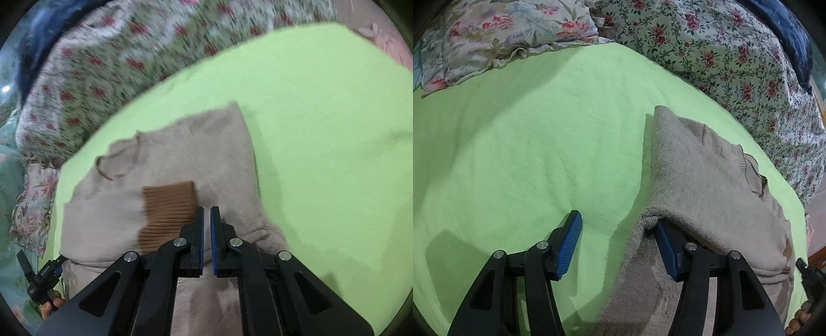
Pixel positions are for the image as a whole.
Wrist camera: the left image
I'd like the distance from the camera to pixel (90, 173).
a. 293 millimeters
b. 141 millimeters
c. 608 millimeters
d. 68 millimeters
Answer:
a. 293 millimeters
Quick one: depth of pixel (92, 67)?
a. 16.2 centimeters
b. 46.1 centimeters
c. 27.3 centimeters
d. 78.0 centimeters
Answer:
c. 27.3 centimeters
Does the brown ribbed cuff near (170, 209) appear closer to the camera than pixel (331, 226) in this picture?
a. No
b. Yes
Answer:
a. No
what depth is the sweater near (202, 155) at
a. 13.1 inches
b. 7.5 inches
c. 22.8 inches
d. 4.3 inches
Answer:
b. 7.5 inches
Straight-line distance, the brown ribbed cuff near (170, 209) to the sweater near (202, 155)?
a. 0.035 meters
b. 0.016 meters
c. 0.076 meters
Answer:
c. 0.076 meters
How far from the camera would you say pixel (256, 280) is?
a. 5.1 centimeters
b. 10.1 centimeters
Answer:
a. 5.1 centimeters
